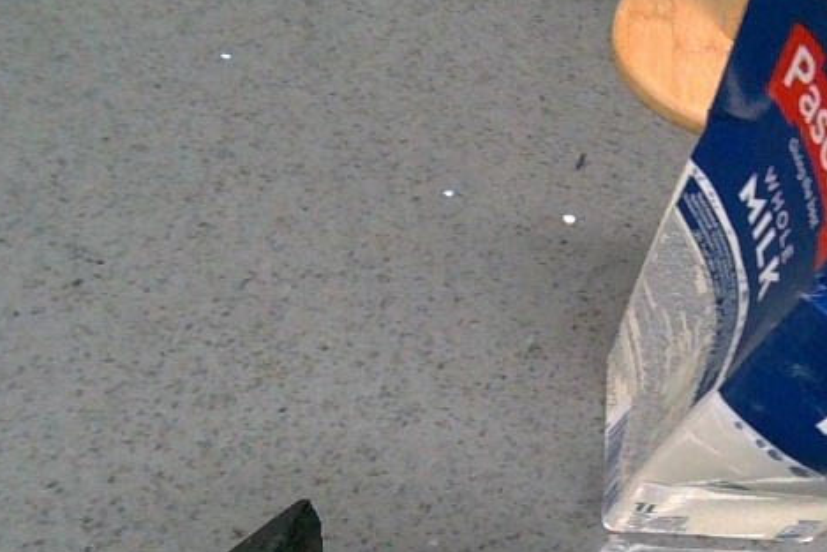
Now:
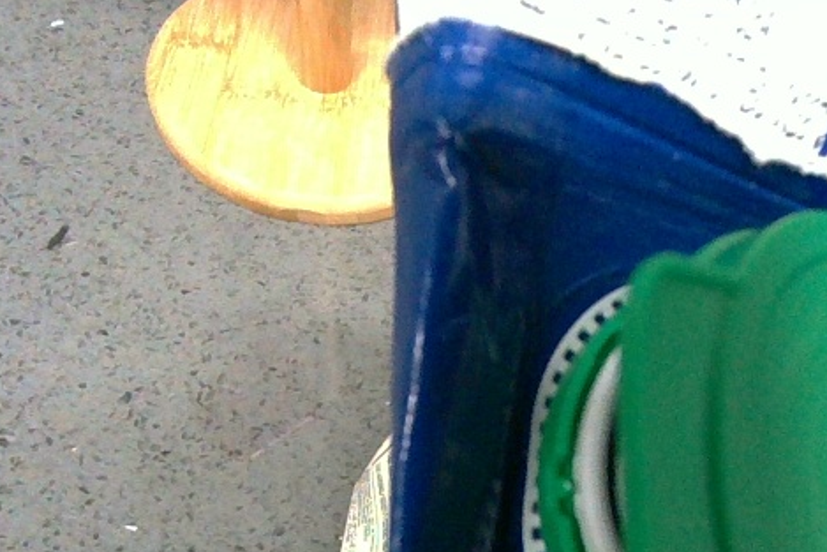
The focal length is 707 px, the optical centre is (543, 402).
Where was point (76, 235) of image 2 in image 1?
[592, 159]
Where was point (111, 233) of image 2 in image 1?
[615, 157]
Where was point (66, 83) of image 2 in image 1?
[556, 56]
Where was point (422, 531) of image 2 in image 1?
moved
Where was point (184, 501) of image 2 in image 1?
hidden
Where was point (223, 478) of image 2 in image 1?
hidden
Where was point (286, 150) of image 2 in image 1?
hidden
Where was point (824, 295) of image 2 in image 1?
out of view
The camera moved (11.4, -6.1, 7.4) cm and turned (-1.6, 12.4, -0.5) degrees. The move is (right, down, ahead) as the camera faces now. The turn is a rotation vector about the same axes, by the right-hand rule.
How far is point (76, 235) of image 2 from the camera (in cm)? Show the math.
In image 1: (592, 159)
Lens distortion: small
Without the rotation = (592, 159) rotated by (1.6, -12.4, 0.5) degrees = (440, 134)
Shift in x = 440 - 76 = 364 px
Pixels from centre = 440 - 543 = -103 px
Depth = (focal length * move right - pixels from centre * move ahead) / shift = (707 * 11.4 - (-103) * 7.4) / 364 = (8059.8 - (-762.2)) / 364 = 8822 / 364 = 24.2 cm
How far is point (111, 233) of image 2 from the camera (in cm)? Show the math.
In image 1: (615, 157)
Lens distortion: small
Without the rotation = (615, 157) rotated by (1.6, -12.4, 0.5) degrees = (464, 134)
Shift in x = 464 - 111 = 353 px
Pixels from centre = 464 - 543 = -79 px
Depth = (focal length * move right - pixels from centre * move ahead) / shift = (707 * 11.4 - (-79) * 7.4) / 353 = (8059.8 - (-584.6)) / 353 = 8644.4 / 353 = 24.5 cm
